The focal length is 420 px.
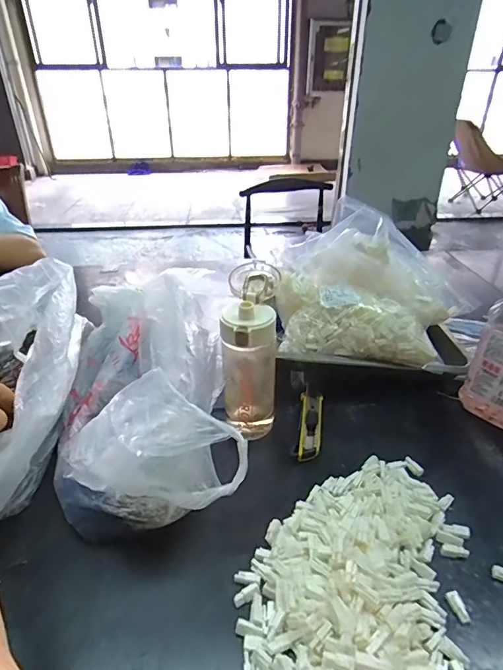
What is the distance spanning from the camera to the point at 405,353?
59.9cm

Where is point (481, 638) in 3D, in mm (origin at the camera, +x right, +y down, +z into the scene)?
(204, 269, 372)

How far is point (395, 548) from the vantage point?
1.393ft

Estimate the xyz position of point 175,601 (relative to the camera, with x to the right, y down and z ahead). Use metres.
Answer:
(-0.072, 0.256, 0.401)

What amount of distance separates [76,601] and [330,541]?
0.26m

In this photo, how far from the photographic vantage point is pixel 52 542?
1.492ft

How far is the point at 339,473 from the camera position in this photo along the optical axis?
1.707 feet

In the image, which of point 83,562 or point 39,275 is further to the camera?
point 39,275

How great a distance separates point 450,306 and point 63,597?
1.993 ft

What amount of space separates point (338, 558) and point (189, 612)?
148 millimetres

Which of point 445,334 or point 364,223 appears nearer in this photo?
point 364,223

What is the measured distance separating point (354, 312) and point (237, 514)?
31.3 cm

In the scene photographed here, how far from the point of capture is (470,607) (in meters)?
0.39

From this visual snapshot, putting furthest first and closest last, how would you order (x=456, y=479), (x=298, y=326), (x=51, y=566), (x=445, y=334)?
(x=445, y=334)
(x=298, y=326)
(x=456, y=479)
(x=51, y=566)

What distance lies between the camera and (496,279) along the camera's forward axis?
1.14m

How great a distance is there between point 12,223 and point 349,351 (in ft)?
3.20

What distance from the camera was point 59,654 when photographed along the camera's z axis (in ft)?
1.21

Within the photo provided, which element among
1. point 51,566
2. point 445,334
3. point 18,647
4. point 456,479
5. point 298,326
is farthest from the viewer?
point 445,334

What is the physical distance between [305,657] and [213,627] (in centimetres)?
8.5

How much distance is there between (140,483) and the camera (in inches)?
15.37

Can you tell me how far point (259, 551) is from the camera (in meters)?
0.43

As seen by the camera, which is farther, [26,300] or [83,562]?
[26,300]

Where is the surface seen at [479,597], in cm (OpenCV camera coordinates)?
(21.9, 25.2, 40.2)
